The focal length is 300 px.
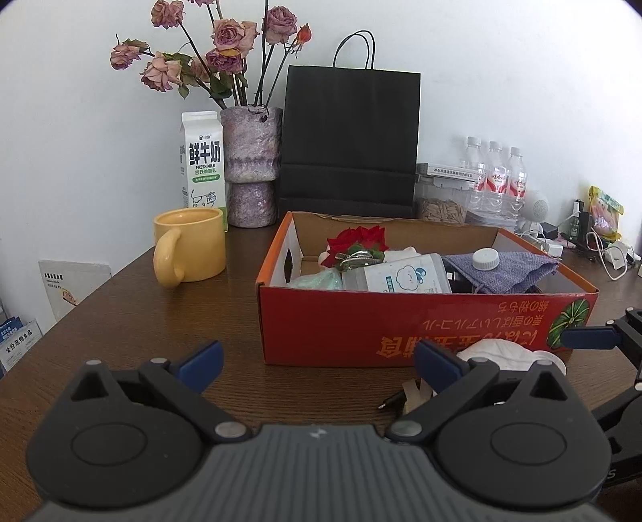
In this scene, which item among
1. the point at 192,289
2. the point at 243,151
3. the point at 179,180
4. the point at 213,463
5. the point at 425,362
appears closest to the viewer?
the point at 213,463

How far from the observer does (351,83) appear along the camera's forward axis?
48.1cm

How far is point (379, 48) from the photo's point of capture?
1.727ft

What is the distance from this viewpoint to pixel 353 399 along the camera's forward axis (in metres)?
0.197

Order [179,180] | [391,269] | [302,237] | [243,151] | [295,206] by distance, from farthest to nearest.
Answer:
[179,180]
[295,206]
[243,151]
[302,237]
[391,269]

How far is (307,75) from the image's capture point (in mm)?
478

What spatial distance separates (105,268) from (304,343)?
848 mm

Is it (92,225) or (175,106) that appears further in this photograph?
(92,225)

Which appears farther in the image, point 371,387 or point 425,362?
point 371,387

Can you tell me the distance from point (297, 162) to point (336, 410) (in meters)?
0.459

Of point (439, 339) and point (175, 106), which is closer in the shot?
point (439, 339)

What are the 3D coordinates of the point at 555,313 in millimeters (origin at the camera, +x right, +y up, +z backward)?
(214, -41, -206)

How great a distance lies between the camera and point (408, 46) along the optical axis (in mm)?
519

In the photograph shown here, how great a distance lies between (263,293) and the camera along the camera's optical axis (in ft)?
0.648

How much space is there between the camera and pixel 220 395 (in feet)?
0.635

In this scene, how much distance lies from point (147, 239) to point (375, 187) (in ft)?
1.967

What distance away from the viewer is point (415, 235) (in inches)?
16.31

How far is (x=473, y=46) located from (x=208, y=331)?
0.797 m

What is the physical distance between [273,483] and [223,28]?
53.4cm

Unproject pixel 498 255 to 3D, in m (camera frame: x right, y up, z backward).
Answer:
(0.182, 0.013, -0.266)

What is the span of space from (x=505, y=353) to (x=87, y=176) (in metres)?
0.990

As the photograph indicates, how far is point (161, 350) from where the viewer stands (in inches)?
9.10

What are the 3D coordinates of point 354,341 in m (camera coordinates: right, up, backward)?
(0.026, -0.054, -0.213)
